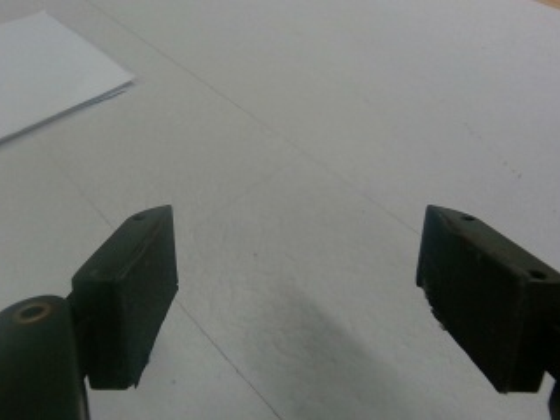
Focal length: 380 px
Is pixel (77, 165) more than 0.3m from where the picture was taken? True or false?
Answer: false
In this picture, how far from the camera is pixel (468, 140)? Roughly is fine. Reply in plain English.
Answer: Maybe 0.21m.
depth from camera for pixel (315, 391)
Roughly is fine. Reply in plain English.
Answer: Estimated at 0.12m.
Of pixel (21, 268) and pixel (95, 321), which is a longer way from the camera? Reply in plain English.
Answer: That would be pixel (21, 268).
Please report the distance between the lens and pixel (242, 177). Roughly is fine. Reply in plain English.
Answer: Around 0.17m.
What's the camera depth reading for pixel (238, 186)? Roughly is fine. Reply in plain English.
Answer: Estimated at 0.17m.
